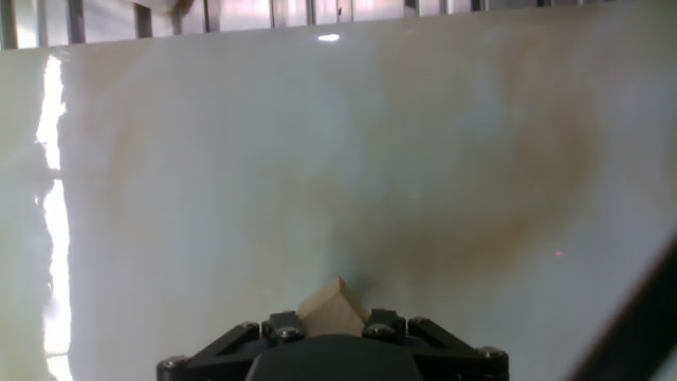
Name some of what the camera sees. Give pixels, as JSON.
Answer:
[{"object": "small block", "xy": [333, 307]}]

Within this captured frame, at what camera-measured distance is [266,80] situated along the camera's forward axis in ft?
0.931

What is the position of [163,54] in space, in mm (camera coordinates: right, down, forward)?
(-105, -77, 282)

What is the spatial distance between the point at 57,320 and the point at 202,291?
0.289ft

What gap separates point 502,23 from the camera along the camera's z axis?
0.286 meters

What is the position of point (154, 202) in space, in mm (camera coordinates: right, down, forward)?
(-111, 10, 286)

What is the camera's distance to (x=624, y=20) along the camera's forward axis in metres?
0.287

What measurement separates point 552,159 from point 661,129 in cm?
6.9

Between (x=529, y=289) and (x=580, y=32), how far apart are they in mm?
158

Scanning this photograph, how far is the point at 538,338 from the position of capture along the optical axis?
11.63 inches

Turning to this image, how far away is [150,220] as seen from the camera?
0.940 ft

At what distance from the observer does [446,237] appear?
0.291 m

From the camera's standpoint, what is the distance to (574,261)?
0.294 m

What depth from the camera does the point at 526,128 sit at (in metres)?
0.289

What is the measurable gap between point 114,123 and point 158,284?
0.324 ft
